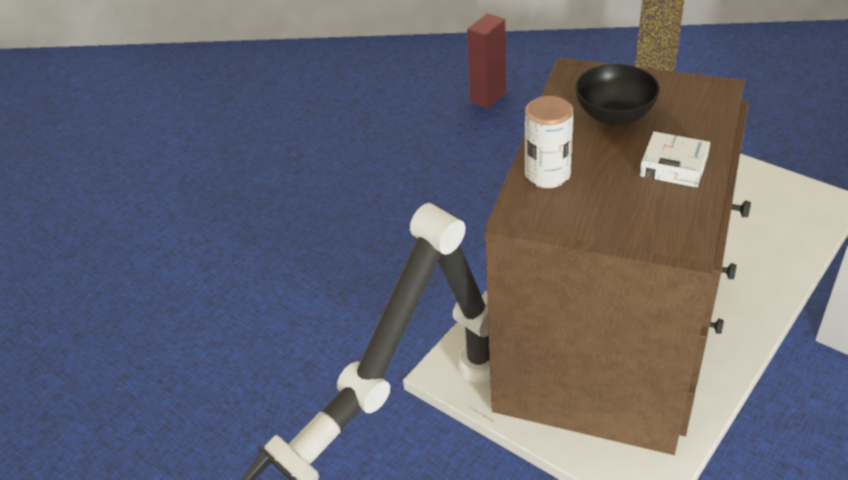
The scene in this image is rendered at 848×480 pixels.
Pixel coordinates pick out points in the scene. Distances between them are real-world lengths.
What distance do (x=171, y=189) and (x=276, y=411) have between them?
1.074 metres

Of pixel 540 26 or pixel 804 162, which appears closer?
pixel 804 162

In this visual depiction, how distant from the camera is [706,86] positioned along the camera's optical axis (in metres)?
1.499

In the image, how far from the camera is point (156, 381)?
102.57 inches

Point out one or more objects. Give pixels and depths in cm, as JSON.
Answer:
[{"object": "can", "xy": [548, 141], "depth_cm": 128.2}]

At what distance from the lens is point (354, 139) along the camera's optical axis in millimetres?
3349

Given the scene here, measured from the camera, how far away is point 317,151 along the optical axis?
3.314 meters

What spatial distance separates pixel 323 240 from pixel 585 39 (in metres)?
1.465

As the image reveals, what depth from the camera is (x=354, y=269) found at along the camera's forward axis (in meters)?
2.870

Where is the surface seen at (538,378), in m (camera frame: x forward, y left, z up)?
(1.473, -0.182, -0.221)

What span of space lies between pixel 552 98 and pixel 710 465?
1351 mm

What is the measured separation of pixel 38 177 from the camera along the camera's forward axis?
3322mm

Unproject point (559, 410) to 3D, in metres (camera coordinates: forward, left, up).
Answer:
(1.512, -0.222, -0.279)

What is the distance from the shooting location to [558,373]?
1447mm

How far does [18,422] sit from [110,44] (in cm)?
196.1

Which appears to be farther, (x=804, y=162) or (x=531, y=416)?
(x=804, y=162)

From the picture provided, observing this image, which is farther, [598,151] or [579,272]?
[598,151]

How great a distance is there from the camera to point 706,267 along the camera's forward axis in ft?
3.970
